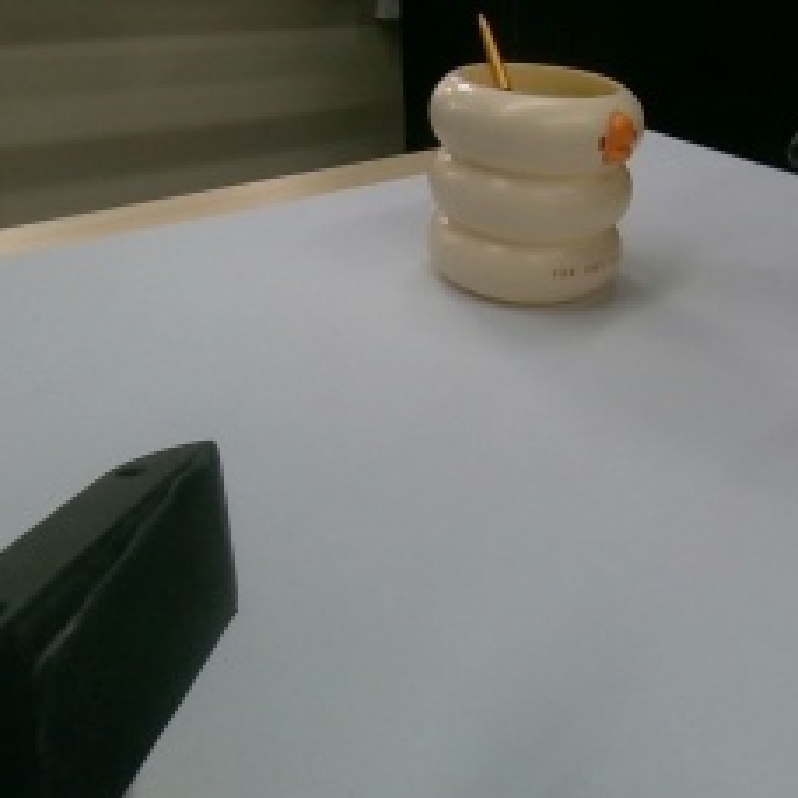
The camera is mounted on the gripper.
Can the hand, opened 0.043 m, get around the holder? no
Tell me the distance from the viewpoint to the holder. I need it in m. The holder is at a depth of 0.345 m.
